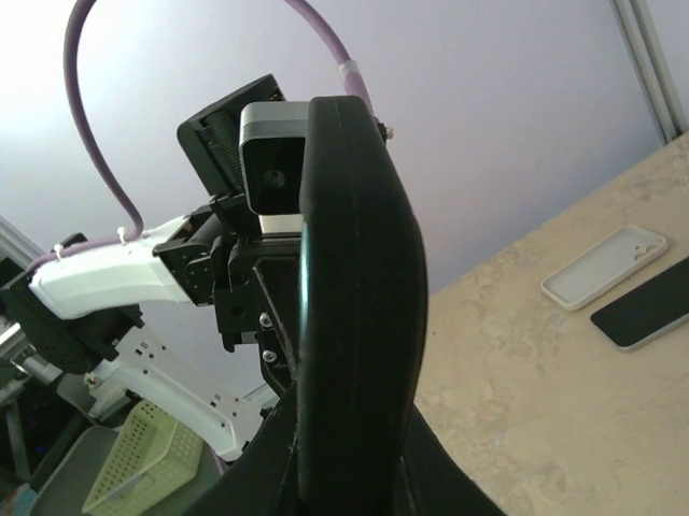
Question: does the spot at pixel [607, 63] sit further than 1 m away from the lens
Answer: no

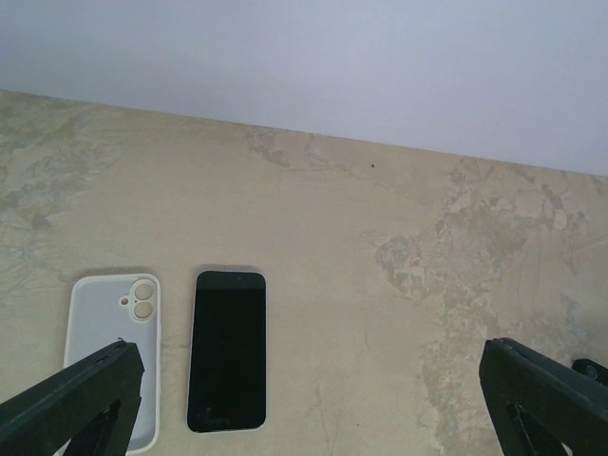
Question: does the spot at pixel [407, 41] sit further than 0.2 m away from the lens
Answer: yes

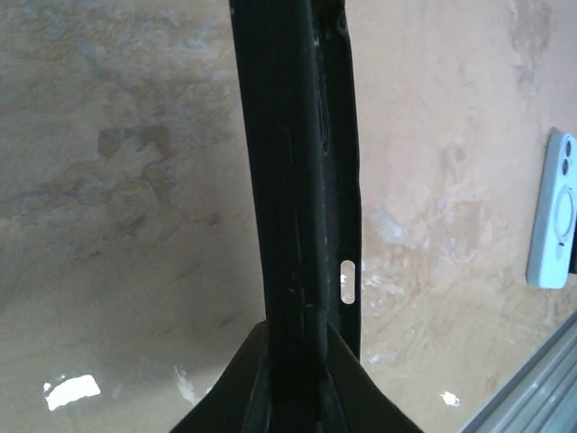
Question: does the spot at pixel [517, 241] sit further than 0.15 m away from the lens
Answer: yes

